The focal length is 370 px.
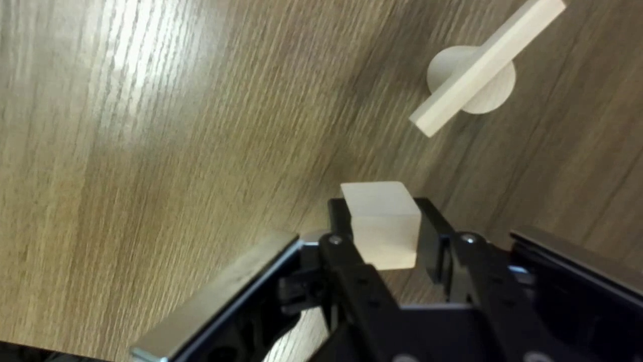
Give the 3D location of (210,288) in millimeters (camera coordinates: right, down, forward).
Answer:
(-30, 29, 100)

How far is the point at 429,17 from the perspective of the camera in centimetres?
18.1

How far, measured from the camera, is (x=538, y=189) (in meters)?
0.217

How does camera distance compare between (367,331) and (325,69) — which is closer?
(367,331)

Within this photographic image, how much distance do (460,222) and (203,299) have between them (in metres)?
0.169

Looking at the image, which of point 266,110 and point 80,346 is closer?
point 266,110

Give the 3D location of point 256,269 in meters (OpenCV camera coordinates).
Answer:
(-0.019, 0.026, 0.109)

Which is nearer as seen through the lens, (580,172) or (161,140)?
(161,140)

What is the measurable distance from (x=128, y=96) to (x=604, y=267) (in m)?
0.203

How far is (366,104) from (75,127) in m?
0.149

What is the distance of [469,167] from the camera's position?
0.209 m

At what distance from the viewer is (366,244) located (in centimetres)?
15.5

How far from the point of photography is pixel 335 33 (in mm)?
180

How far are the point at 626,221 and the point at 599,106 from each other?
0.264 ft

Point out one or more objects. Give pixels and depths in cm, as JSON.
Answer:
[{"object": "slim wooden bar", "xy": [486, 63], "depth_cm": 14.4}, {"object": "plain pale tan wooden cube", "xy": [383, 225], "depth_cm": 15.3}]

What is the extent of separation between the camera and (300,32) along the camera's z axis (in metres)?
0.179

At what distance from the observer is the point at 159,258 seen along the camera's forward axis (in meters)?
0.217

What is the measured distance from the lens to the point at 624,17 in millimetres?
186
